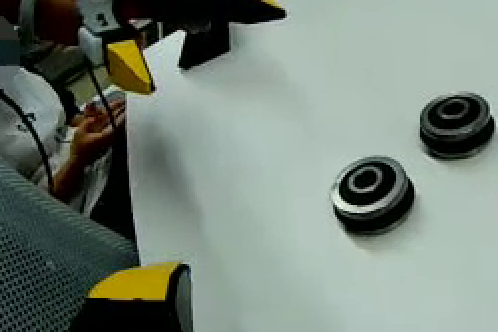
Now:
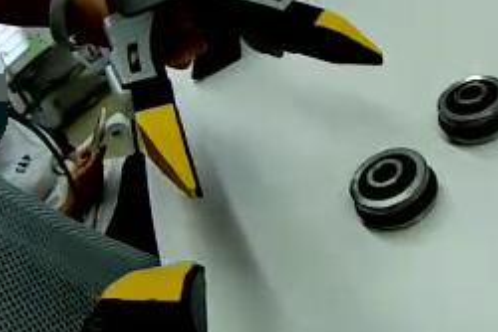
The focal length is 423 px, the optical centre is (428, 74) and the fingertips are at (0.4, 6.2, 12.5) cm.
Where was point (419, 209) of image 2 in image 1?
[397, 216]
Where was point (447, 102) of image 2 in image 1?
[430, 116]
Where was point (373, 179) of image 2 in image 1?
[353, 185]
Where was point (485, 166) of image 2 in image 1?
[465, 181]
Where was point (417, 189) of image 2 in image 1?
[396, 197]
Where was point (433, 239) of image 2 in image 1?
[412, 248]
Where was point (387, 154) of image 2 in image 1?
[368, 161]
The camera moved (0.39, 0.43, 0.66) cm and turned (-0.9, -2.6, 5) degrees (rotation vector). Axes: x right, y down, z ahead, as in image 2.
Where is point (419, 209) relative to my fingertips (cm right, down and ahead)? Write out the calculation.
Same point in image 1: (397, 216)
Lens distortion: small
Corrected for the turn = (397, 216) rotated by (0.9, 2.6, -5) degrees = (428, 210)
Shift in x = 428 − 419 = 9 px, too small to triangulate
Depth ≈ 19.2 cm
Right of the camera ≈ -0.4 cm
Down from the camera ≈ 6.4 cm
Offset = (right, down, depth) − fingertips = (-0.4, 6.4, 19.2) − (0.4, 6.2, 12.5) = (-0.8, 0.2, 6.7) cm
Between the fingers? no
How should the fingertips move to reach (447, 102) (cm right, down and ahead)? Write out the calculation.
Same point in image 1: (430, 116)
Lens distortion: small
Corrected for the turn = (430, 116) rotated by (0.9, 2.6, -5) degrees = (453, 108)
Shift in x = 453 − 447 = 6 px, too small to triangulate
Depth ≈ 23.8 cm
Right of the camera = (x − centre x) × depth ÷ focal length = (447 − 428) × 23.8 ÷ 423 = 1.1 cm
Down from the camera = (y − centre y) × depth ÷ focal length = (102 − 74) × 23.8 ÷ 423 = 1.6 cm
Offset = (right, down, depth) − fingertips = (1.1, 1.6, 23.8) − (0.4, 6.2, 12.5) = (0.7, -4.6, 11.3) cm
Between the fingers? no
